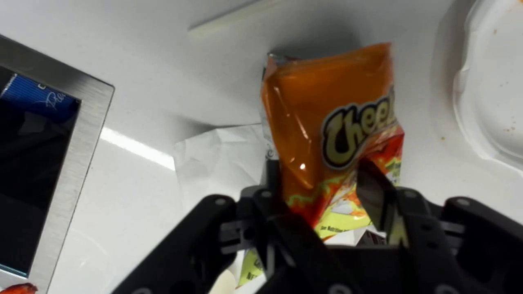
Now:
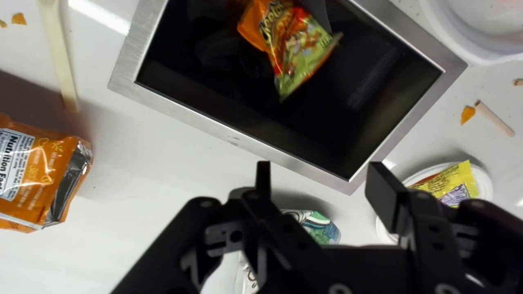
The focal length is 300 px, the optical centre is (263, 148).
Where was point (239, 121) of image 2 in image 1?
out of view
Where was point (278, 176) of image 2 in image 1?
out of view
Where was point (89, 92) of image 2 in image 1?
out of view
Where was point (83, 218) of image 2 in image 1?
out of view
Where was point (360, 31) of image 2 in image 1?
out of view
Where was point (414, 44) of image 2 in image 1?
out of view
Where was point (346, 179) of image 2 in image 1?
out of view
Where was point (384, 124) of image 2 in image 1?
out of view
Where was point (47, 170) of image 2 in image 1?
out of view
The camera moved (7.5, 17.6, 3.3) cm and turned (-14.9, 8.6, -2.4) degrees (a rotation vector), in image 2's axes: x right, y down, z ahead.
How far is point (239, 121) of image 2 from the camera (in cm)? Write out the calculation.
Match in image 1: out of view, so can't triangulate
Depth by eye: about 30.4 cm
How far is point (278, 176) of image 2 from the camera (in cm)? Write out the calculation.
Match in image 1: out of view, so can't triangulate
Depth by eye: about 34.4 cm
